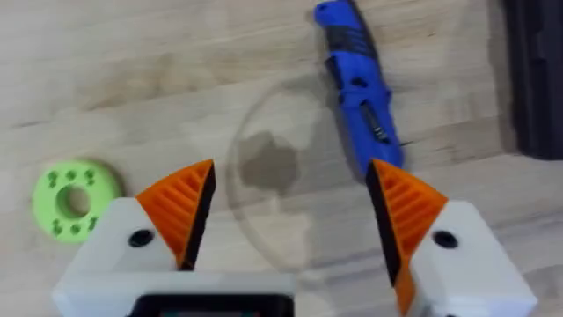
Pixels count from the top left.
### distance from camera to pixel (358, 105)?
Around 0.323 m.

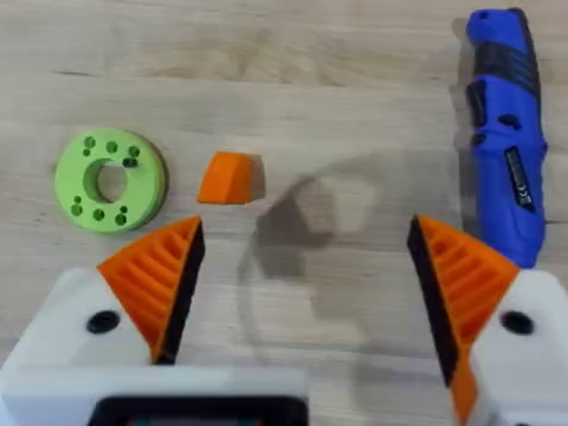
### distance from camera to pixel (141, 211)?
Around 0.362 m.

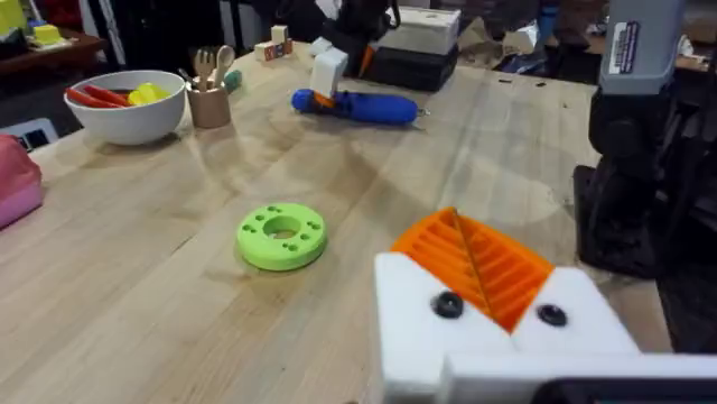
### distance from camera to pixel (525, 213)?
Around 0.479 m.

